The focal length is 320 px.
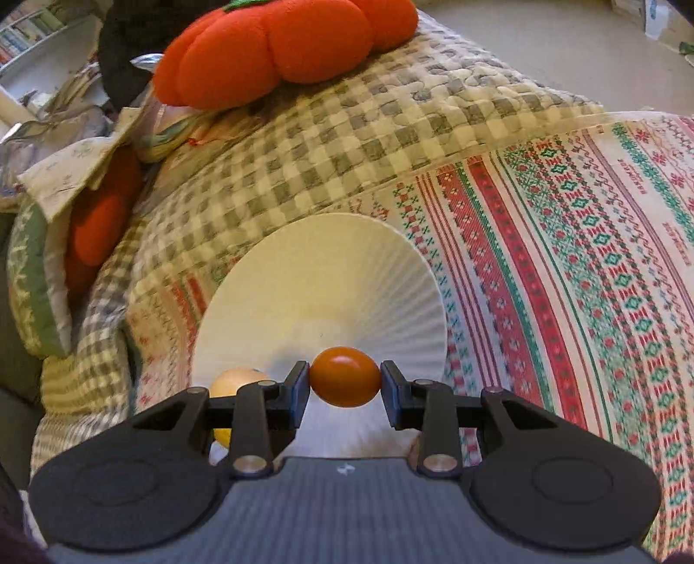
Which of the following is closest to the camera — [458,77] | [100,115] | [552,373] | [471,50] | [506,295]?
[552,373]

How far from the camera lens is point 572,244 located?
19.2 centimetres

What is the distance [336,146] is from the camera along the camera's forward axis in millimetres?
267

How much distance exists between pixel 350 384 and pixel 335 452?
7.8cm

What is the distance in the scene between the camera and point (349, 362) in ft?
0.452

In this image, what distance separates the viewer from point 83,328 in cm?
37.4

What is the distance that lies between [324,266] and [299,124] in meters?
0.163

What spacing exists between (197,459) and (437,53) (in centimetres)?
37.9

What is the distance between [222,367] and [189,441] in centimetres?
21.0

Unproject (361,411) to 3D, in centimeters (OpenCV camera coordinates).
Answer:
(1.1, 7.5, 19.8)

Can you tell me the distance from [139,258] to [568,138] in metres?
0.506

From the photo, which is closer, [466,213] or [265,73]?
[466,213]

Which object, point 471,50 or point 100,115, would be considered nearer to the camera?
point 471,50

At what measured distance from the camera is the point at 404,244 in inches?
8.06

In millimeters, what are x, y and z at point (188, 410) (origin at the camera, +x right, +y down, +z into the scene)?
(-42, 31, 76)

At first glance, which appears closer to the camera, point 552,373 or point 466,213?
point 552,373

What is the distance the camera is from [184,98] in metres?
0.299

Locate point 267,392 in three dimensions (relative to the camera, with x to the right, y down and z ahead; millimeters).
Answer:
(-24, 31, 97)

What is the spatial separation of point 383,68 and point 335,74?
0.054 meters

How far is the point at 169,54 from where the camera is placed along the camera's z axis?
288 mm

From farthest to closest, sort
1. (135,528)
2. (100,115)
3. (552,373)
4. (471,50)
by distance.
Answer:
(100,115), (471,50), (552,373), (135,528)

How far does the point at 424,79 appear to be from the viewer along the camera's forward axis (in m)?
0.246

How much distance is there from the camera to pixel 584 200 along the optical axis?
19.6 centimetres
